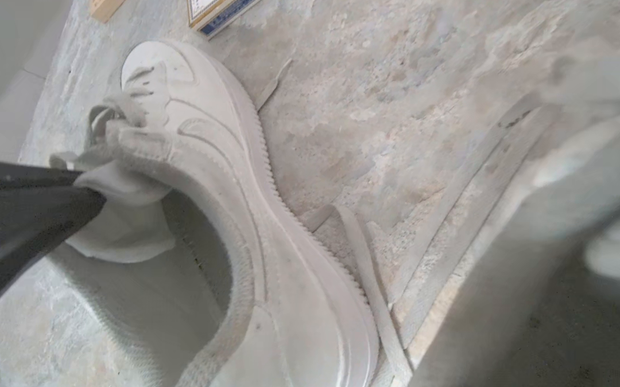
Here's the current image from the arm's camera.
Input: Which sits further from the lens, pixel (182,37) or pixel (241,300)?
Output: pixel (182,37)
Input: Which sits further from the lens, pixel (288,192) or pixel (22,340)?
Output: pixel (22,340)
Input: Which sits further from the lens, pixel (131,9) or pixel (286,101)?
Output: pixel (131,9)
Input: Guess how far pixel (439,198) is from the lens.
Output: 196mm
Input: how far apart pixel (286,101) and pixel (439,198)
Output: 131mm
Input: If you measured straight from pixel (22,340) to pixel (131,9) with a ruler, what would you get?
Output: 341mm
